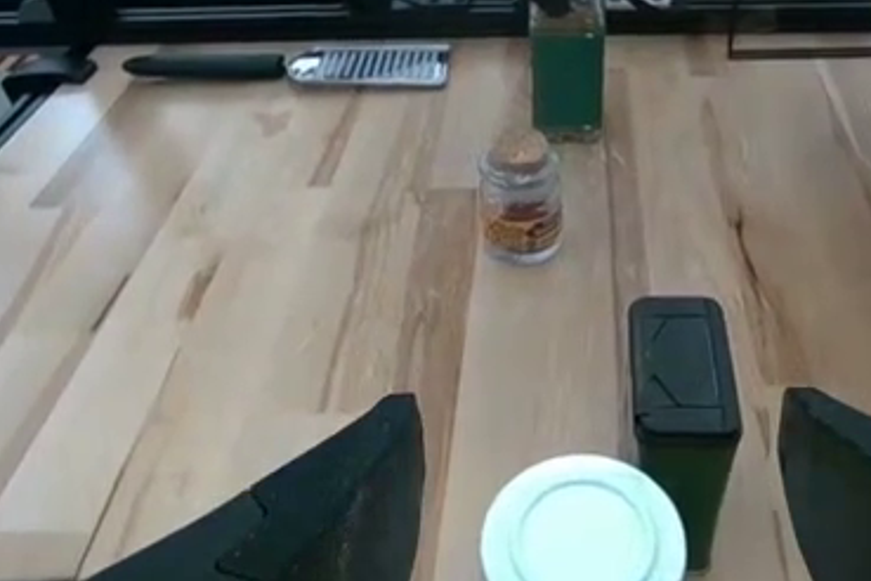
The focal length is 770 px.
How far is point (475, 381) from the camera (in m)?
0.340
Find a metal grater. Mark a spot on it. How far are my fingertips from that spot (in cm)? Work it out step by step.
Where the fingertips would meet: pixel (613, 425), depth ~ 10.9 cm
Metal grater: pixel (336, 64), depth ~ 54.9 cm
Forward = object depth - fingertip depth = 54.9 - 10.9 = 44.0 cm
Right of the fingertips ~ -15.5 cm
Down from the fingertips ~ -18.2 cm
Straight-line distance = sqrt(forward**2 + right**2 + down**2) = sqrt(44.0**2 + (-15.5)**2 + (-18.2)**2) = 50.1 cm
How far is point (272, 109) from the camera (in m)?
0.515
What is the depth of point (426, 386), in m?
0.339
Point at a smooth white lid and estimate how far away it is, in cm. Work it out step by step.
Position in the image: (581, 537)
Edges: (482, 560), (685, 560)
Size in the image = 685 - 482 = 203 px
True size ~ 4.3 cm
Distance = focal length * true size / size in the image = 770 * 4.3 / 203 = 16.3 cm
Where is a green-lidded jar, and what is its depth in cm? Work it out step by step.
Position in the image: (567, 34)
Edges: (531, 40), (602, 42)
Size in the image = sqrt((602 - 531)**2 + (42 - 40)**2) = 71 px
True size ~ 4.0 cm
Distance = focal length * true size / size in the image = 770 * 4.0 / 71 = 43.4 cm
